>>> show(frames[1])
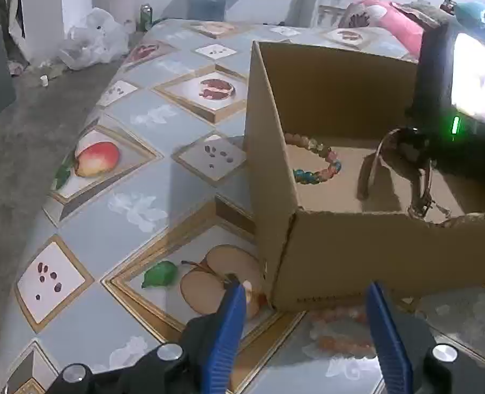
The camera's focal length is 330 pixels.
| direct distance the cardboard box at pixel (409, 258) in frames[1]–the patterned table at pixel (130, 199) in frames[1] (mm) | 237 |
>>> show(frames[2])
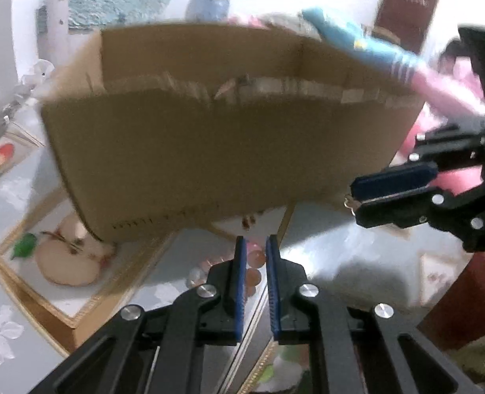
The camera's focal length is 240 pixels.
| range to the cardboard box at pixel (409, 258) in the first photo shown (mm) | 179 |
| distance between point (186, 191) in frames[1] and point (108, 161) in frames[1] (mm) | 97 |
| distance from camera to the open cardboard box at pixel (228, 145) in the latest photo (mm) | 129 |
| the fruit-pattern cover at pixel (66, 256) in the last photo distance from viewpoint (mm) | 139 |
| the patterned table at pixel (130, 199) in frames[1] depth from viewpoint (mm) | 293 |
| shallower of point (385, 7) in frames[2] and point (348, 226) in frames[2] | point (348, 226) in frames[2] |
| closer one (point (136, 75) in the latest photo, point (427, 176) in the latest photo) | point (427, 176) in the latest photo |
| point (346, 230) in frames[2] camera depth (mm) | 200 |
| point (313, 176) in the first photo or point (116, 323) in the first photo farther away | point (313, 176) in the first photo |
